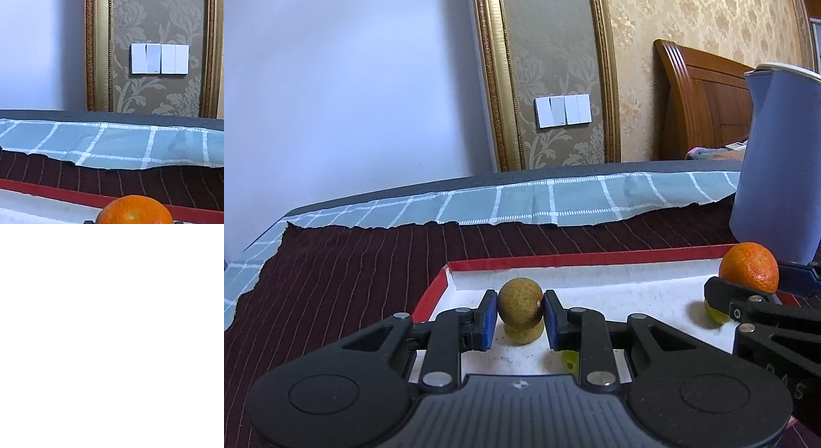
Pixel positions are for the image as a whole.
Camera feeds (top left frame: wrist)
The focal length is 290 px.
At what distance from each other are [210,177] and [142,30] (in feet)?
1.864

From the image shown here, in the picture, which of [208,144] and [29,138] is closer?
[208,144]

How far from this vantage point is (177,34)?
82.0 cm

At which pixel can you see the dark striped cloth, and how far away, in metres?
[181, 188], 0.321 metres

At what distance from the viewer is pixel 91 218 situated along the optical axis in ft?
0.848

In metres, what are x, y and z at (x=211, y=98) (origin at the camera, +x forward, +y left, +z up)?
(0.871, -0.313, 0.048)

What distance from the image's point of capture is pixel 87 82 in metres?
0.818

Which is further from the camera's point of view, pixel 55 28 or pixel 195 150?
pixel 55 28

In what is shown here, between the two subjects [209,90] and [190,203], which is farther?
[209,90]

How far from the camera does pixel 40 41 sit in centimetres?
88.2

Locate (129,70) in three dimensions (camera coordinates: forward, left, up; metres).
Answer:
(0.837, -0.050, 0.121)

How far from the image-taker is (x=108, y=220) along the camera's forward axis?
0.123 meters

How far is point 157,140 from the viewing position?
0.463 m

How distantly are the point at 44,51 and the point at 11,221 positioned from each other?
2.314 ft

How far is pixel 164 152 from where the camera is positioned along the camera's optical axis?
0.430 meters

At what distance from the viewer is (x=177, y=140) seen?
458 mm

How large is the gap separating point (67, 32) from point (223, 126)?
57.4 centimetres

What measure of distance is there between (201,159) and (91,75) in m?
0.484
